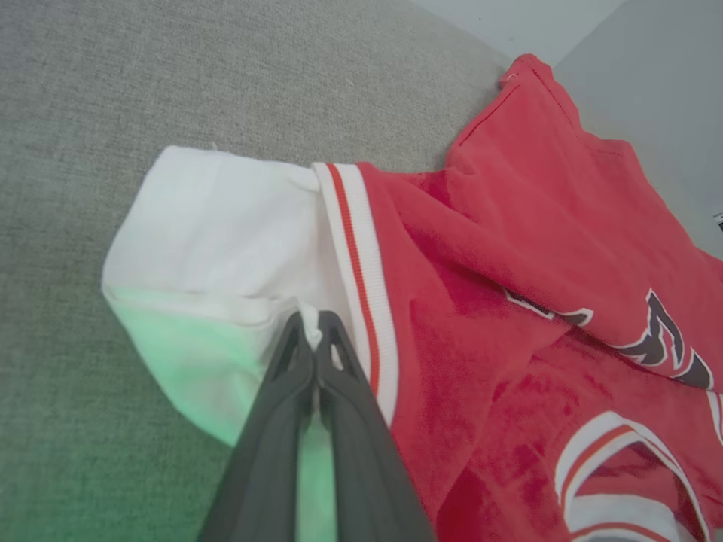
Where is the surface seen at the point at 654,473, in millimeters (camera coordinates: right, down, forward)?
(130, 90, 175)

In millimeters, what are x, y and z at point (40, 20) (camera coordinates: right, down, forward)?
(-122, -96, 121)

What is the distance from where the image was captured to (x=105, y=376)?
9.2cm

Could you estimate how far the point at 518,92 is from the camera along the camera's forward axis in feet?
0.752

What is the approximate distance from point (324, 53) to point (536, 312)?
15.6 centimetres

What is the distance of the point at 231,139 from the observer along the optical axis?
0.445ft

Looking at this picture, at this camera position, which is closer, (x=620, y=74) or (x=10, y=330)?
(x=10, y=330)

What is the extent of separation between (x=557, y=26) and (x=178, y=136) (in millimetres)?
647

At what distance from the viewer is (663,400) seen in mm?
196

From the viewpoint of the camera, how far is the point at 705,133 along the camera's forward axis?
32.31 inches

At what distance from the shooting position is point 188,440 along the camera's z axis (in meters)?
0.096

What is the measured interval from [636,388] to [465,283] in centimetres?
11.0

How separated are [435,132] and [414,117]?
14 mm

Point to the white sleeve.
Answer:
(216,226)

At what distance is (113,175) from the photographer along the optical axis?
0.363ft

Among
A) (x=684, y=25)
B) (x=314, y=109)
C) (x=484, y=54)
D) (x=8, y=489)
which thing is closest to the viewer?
(x=8, y=489)

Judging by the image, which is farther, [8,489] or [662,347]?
[662,347]

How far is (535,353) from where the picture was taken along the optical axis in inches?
6.36
